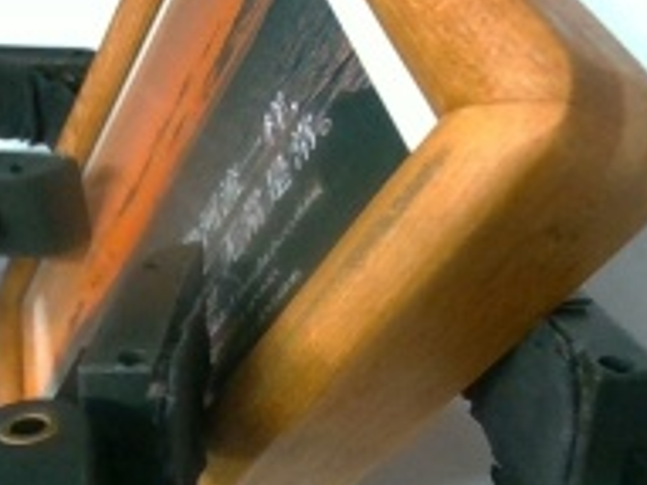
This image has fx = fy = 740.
How much distance separates the camera from the point at x=79, y=69?
A. 190 millimetres
B. 919 millimetres
C. 418 millimetres
D. 86 millimetres

A. 190 millimetres

Distance of the point at x=638, y=259 from the lens?
A. 73 millimetres
B. 148 millimetres

B. 148 millimetres

Find the real distance, not the image one, between the point at x=337, y=405 and the point at x=79, y=69.
A. 325 millimetres
B. 141 millimetres
C. 214 millimetres

B. 141 millimetres

